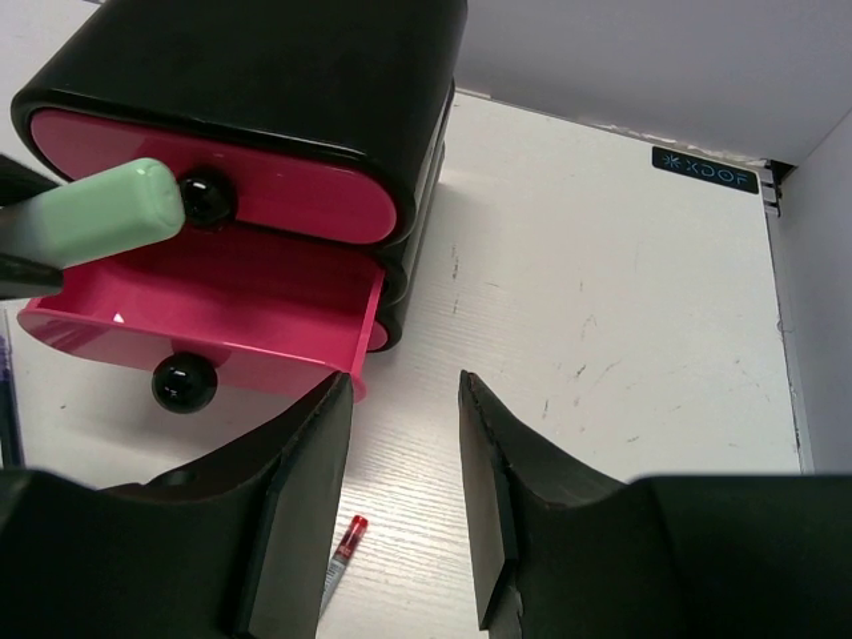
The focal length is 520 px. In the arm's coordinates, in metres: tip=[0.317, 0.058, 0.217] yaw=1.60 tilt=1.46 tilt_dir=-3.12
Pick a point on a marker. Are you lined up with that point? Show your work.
Marker: pixel (356, 529)
Where the gripper would land, going straight down: (385, 534)
Gap right in the image ≈ -0.018 m
Gap up in the image ≈ 0.002 m
Image right, in the arm's axes = (cos(yaw), sin(yaw)) = (cos(1.60), sin(1.60)) = (-0.029, 1.000)
Image up, in the arm's axes = (-sin(yaw), cos(yaw)) = (-1.000, -0.029)
Move = gap right × image right + gap up × image up = -0.018 × (-0.029, 1.000) + 0.002 × (-1.000, -0.029) = (-0.001, -0.018) m
Target = tip + move = (0.317, 0.058) + (-0.001, -0.018) = (0.316, 0.040) m
Length of the move = √((-0.001)² + (-0.018)²) = 0.018 m
Lined up (within 0.02 m)? 0.018 < 0.02, so yes
